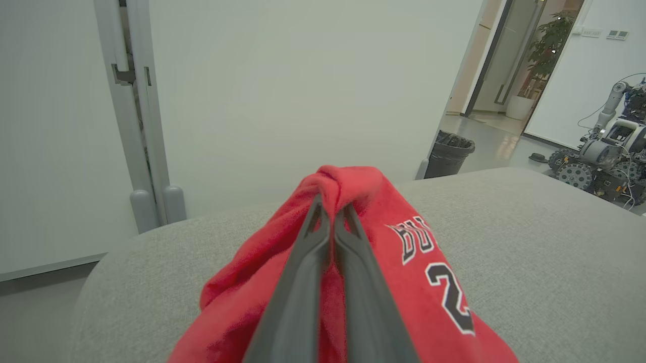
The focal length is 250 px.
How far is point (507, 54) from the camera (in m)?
3.374
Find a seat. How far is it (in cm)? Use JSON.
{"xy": [529, 242], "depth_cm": 36.0}
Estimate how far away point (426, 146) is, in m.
1.026
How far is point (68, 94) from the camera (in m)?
0.425
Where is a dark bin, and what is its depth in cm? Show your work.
Pixel: (449, 152)
Opposite edges: (430, 152), (462, 164)
Size in pixels = √((462 − 430)² + (164 − 152)²) = 34 px
Actual size ≈ 15.2 cm
Distance = focal length × actual size ÷ size in pixels = 250 × 15.2 ÷ 34 = 111.8 cm
